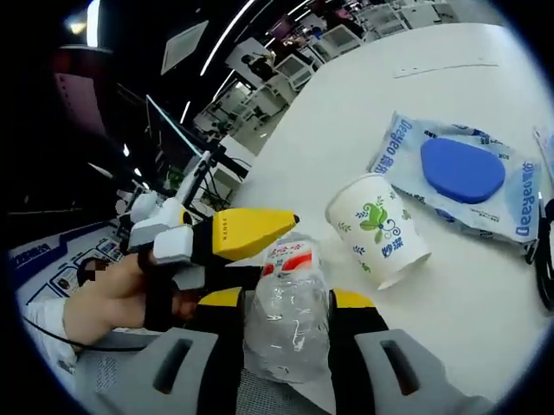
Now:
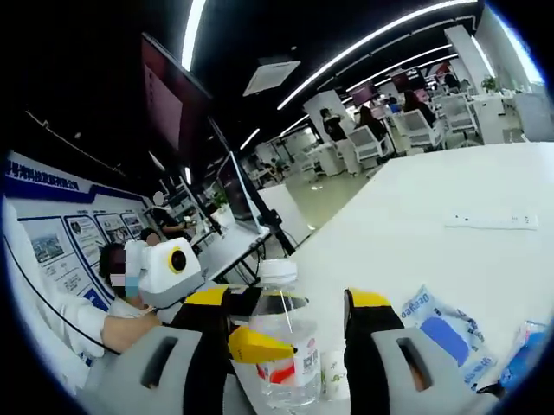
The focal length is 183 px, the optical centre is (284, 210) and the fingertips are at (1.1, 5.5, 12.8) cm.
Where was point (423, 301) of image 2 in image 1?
[406, 128]
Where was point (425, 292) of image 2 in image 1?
[402, 118]
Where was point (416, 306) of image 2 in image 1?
[401, 135]
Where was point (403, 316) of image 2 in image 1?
[392, 153]
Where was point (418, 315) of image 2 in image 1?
[408, 145]
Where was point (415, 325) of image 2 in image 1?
[409, 159]
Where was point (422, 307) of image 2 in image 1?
[409, 135]
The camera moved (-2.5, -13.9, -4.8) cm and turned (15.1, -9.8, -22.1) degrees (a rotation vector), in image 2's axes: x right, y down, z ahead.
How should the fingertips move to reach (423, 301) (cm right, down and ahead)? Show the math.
In image 1: (406, 128)
Lens distortion: too large to triangulate
Estimated depth ≈ 20.6 cm
Right of the camera ≈ 22.8 cm
Down from the camera ≈ 14.9 cm
Offset = (right, down, depth) - fingertips = (22.8, 14.9, 20.6) - (1.1, 5.5, 12.8) = (21.7, 9.4, 7.8) cm
Between the fingers? no
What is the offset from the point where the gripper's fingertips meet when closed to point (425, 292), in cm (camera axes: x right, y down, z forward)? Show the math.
In image 1: (402, 118)
Lens distortion: too large to triangulate
Estimated depth ≈ 21.2 cm
Right of the camera ≈ 23.3 cm
Down from the camera ≈ 13.7 cm
Offset = (right, down, depth) - fingertips = (23.3, 13.7, 21.2) - (1.1, 5.5, 12.8) = (22.2, 8.2, 8.4) cm
Between the fingers? no
